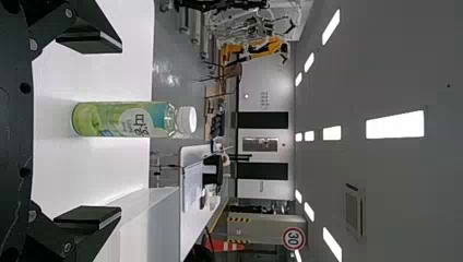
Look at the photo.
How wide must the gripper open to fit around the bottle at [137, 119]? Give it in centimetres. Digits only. 4.8
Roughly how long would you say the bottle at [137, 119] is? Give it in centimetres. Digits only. 17.8
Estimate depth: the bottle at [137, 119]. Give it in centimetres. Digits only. 32.4
